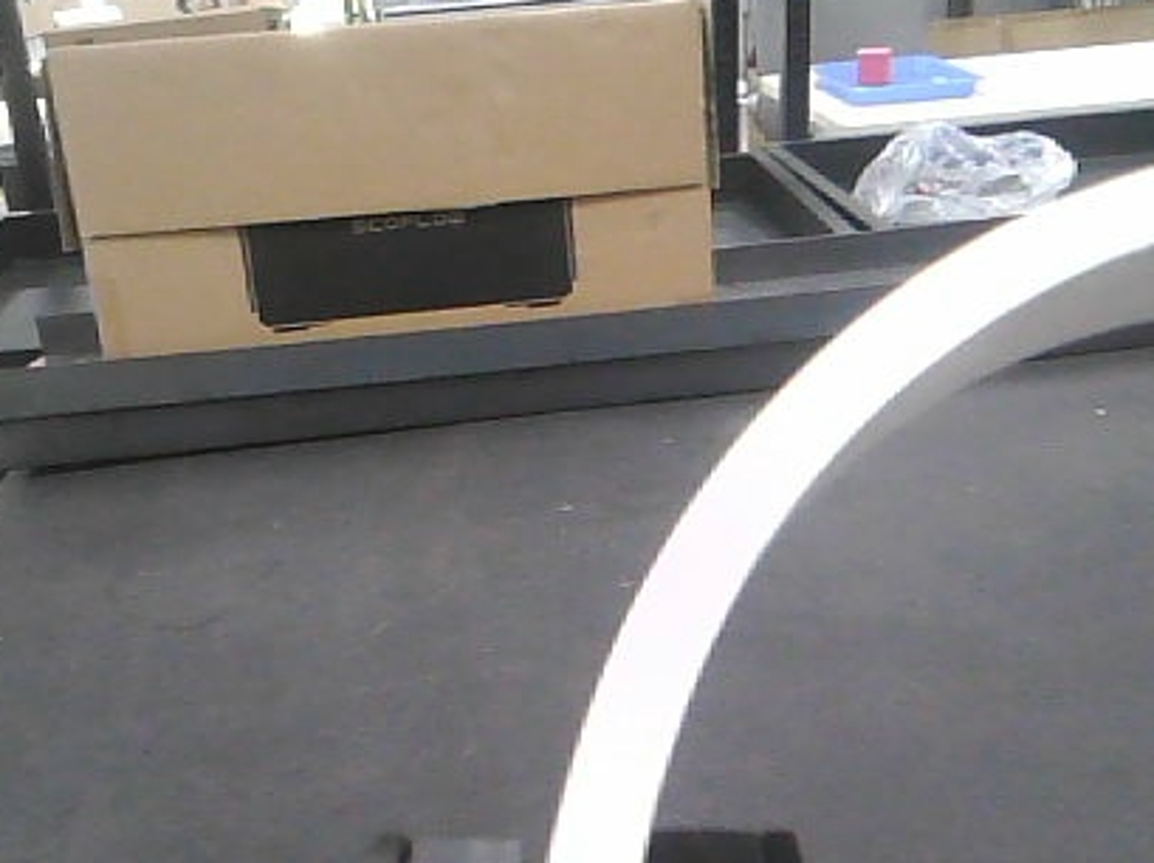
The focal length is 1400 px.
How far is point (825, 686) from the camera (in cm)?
72.5
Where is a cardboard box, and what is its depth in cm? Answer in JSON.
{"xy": [404, 176], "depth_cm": 101.1}
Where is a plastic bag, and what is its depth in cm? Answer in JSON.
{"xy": [938, 176], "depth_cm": 181.9}
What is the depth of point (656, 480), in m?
0.96
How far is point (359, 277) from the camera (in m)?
1.04
